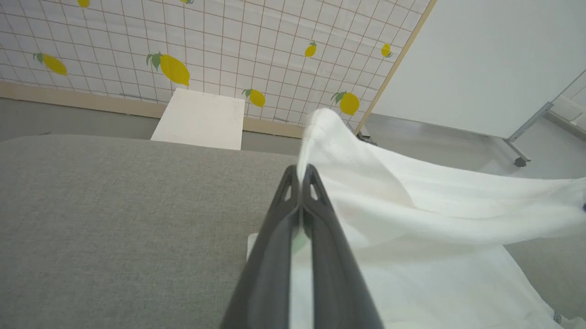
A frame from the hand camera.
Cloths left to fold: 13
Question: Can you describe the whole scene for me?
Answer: A gripper with dark fingers is holding up part of a white cloth over a grey surface. Behind it is a pale panel with a grid pattern and yellow lemons, and a plain light-coloured area is at the upper right.

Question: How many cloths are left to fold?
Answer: 13 cloths

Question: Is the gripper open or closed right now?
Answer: The gripper looks closed, with its fingertips together on the white cloth.

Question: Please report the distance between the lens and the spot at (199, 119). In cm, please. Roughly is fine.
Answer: Roughly 66 cm.

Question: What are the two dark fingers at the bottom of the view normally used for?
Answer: They are normally used to grip and hold things.

